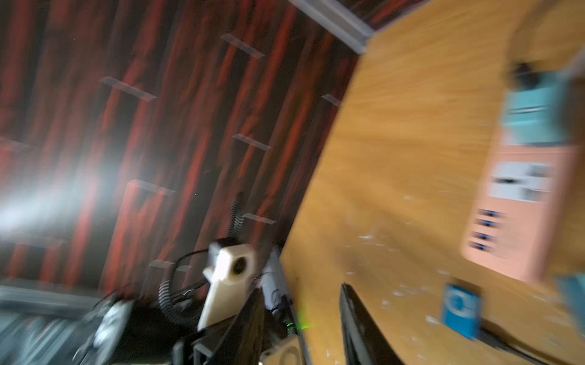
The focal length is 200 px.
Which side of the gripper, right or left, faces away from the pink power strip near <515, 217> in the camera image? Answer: Left.
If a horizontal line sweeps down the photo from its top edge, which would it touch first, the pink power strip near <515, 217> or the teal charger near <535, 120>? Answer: The teal charger.
